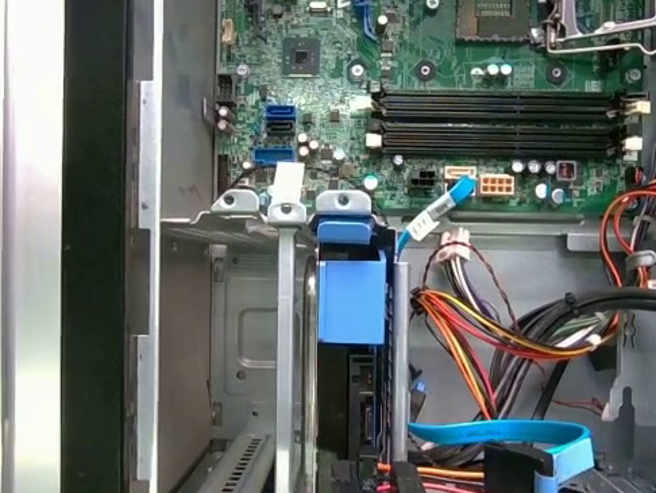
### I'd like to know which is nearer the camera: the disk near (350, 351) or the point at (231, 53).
The disk near (350, 351).

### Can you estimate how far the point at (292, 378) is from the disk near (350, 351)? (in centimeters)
2.1 cm.

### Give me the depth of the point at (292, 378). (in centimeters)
17.1 cm.

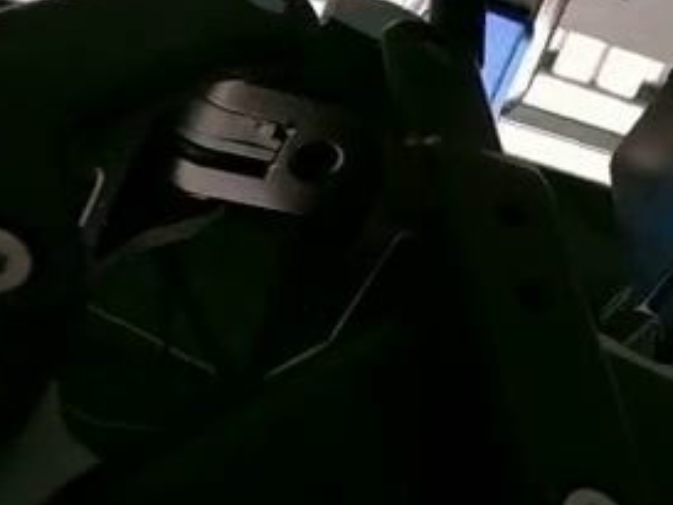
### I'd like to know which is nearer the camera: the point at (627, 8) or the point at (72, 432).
The point at (72, 432).

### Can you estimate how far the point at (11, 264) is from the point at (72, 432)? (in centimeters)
1.4 cm.

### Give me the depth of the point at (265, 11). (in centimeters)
10.6 cm.

